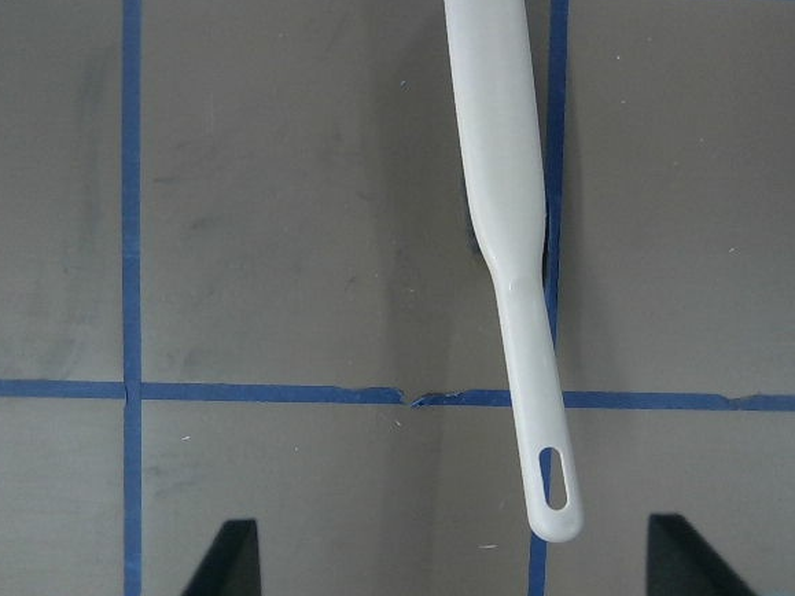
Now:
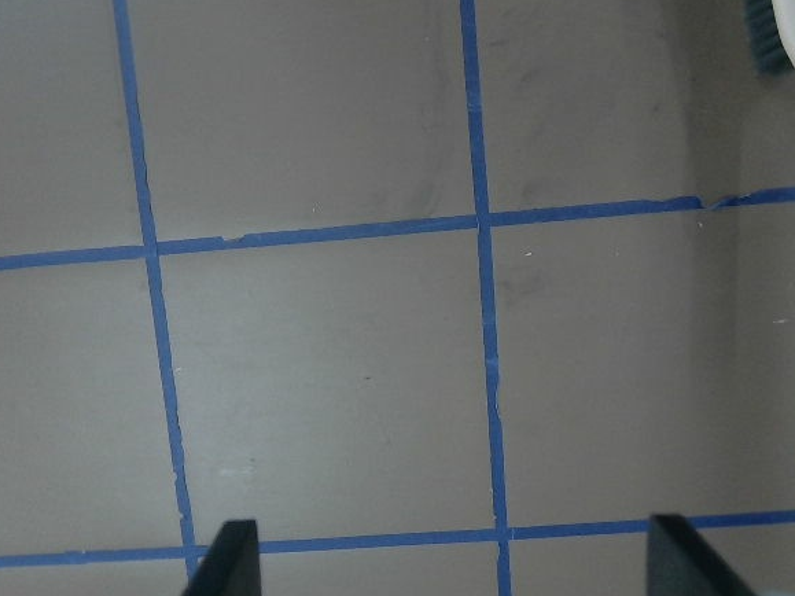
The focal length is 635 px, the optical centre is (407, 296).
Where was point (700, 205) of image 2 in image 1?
[399, 399]
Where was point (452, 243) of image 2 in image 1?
[92, 415]
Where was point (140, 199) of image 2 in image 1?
out of view
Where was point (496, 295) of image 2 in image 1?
[143, 484]
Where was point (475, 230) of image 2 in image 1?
[122, 401]
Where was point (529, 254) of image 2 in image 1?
[187, 438]
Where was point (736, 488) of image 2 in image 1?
out of view
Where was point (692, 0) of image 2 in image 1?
[402, 159]
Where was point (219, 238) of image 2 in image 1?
out of view
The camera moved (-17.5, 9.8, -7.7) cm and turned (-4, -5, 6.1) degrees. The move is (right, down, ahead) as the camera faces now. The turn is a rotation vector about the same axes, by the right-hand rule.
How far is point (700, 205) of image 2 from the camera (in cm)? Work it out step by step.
Match in image 1: (399, 399)
Lens distortion: small
Without the rotation = (399, 399) rotated by (4, 5, -6.1) degrees = (463, 352)
Disparity in x = 463 - 700 = -237 px
Pixels from centre = 463 - 407 = 56 px
Depth = (focal length * move right - pixels from centre * move ahead) / disparity = (635 * (-17.5) - 56 * (-7.7)) / (-237) = (-11112.5 - (-431.2)) / (-237) = -10681.3 / (-237) = 45.1 cm
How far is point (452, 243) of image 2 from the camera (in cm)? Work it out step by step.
Match in image 1: (92, 415)
Lens distortion: small
Without the rotation = (92, 415) rotated by (4, 5, -6.1) degrees = (173, 394)
Disparity in x = 173 - 452 = -279 px
Pixels from centre = 173 - 407 = -234 px
Depth = (focal length * move right - pixels from centre * move ahead) / disparity = (635 * (-17.5) - (-234) * (-7.7)) / (-279) = (-11112.5 - 1801.8) / (-279) = -12914.3 / (-279) = 46.3 cm
